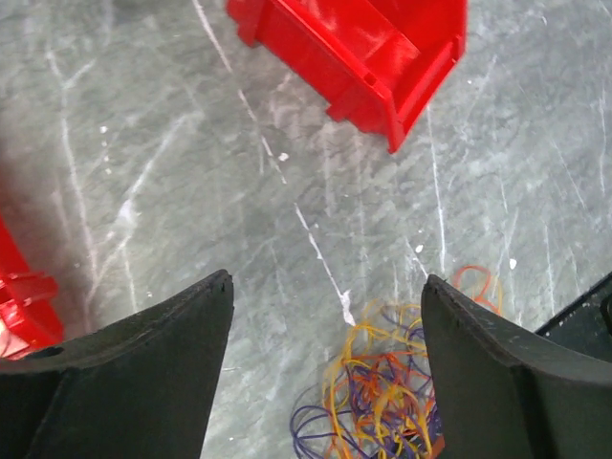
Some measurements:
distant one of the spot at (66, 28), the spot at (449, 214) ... The spot at (449, 214).
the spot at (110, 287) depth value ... 29.6 centimetres.
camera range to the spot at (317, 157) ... 34.1 centimetres.
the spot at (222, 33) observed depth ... 32.7 centimetres.
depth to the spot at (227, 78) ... 32.5 centimetres.
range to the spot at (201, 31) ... 32.2 centimetres.
